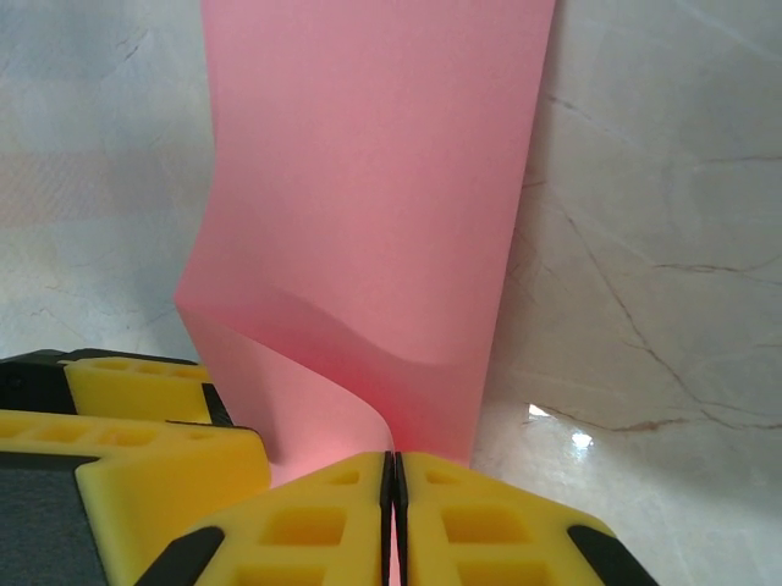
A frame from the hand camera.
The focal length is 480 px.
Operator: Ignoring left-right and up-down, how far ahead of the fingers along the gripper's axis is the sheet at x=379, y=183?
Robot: 39 mm
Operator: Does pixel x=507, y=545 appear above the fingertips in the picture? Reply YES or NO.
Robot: NO
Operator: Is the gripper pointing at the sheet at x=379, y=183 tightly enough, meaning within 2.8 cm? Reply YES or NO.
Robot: NO
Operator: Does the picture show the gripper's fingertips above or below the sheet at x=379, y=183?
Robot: below
